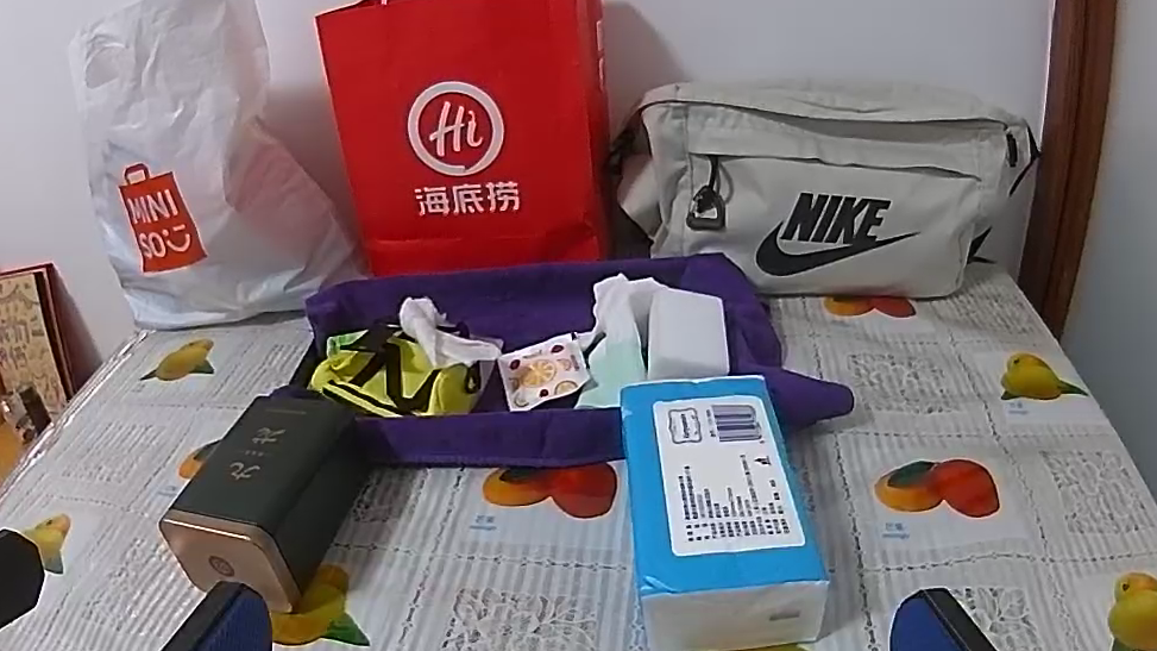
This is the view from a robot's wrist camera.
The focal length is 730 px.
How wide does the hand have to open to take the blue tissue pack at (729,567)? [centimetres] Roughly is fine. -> Roughly 9cm.
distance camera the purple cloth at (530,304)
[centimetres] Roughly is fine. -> About 63cm.
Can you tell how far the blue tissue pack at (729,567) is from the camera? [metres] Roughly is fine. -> Depth: 0.32m.
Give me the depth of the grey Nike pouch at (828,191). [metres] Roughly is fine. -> Looks like 0.58m.
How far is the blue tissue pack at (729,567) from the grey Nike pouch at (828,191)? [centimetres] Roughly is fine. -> approx 38cm
